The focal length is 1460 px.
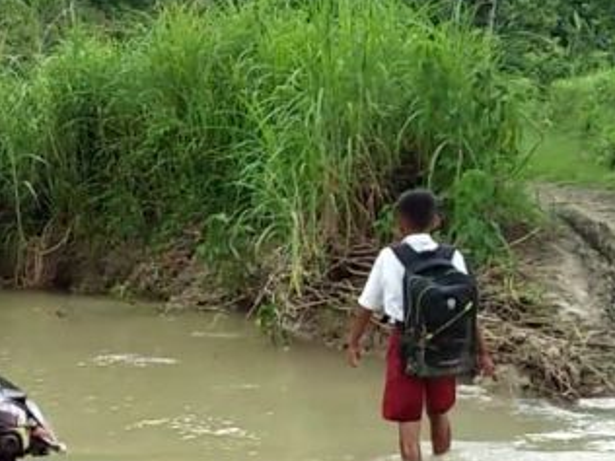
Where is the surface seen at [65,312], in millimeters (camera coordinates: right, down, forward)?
(-1954, 653, 11700)

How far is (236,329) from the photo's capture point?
1075 cm

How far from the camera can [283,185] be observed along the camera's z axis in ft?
34.4

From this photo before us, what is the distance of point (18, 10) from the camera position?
14.8 meters

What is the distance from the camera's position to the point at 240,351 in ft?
33.2

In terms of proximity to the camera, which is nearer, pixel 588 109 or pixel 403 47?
pixel 403 47

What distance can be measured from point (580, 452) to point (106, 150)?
5.90 meters

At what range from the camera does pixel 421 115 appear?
10885mm

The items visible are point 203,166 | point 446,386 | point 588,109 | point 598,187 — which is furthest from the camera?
point 588,109

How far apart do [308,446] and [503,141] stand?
164 inches

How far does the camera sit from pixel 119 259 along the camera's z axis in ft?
40.9

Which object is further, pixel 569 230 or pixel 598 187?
pixel 598 187

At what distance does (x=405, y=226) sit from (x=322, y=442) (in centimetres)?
148

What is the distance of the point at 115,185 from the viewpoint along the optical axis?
12.5 meters

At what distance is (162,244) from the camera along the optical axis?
12.1 m

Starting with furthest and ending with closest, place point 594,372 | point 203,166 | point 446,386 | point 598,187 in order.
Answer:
point 598,187 → point 203,166 → point 594,372 → point 446,386

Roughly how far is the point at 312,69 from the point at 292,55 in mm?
394

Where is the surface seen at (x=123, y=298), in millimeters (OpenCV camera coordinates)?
(-1526, 561, 12113)

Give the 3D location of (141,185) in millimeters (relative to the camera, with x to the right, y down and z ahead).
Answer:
(-1405, -386, 12366)

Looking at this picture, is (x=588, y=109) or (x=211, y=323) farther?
(x=588, y=109)

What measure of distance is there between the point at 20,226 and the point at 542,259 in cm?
452

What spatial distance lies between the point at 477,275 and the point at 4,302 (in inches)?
163

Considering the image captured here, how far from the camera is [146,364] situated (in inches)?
383
